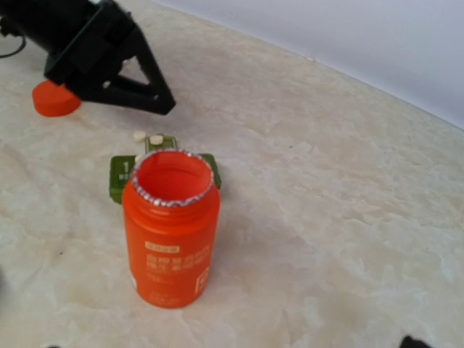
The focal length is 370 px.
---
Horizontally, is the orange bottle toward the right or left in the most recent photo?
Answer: left
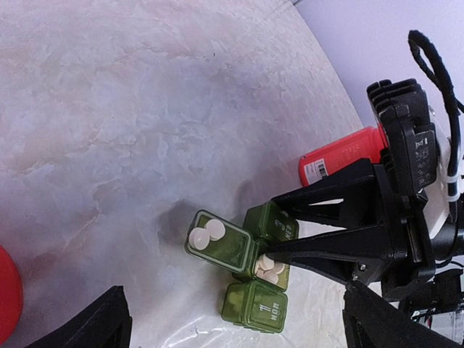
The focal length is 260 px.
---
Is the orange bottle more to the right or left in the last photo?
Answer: right
